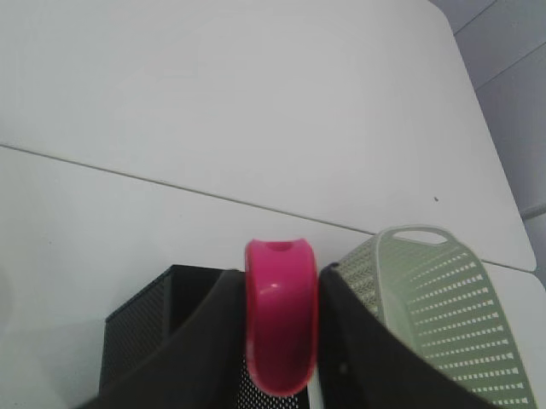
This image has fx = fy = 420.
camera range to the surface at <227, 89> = 17.0 in
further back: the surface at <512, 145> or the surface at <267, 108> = The surface at <512, 145>
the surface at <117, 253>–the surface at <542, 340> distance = 22.1 in
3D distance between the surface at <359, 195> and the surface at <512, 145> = 20.9 in
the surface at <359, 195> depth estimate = 18.8 in
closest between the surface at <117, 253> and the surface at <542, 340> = The surface at <117, 253>
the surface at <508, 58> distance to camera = 36.7 in
